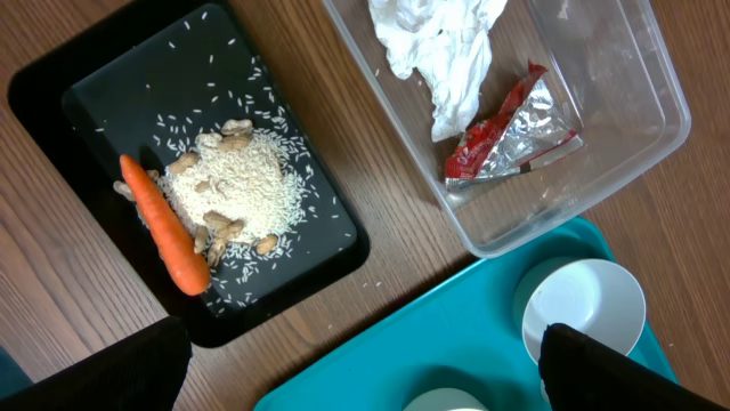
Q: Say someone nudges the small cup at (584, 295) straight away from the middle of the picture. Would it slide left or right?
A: right
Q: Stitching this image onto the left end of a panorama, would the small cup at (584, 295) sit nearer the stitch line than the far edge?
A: yes
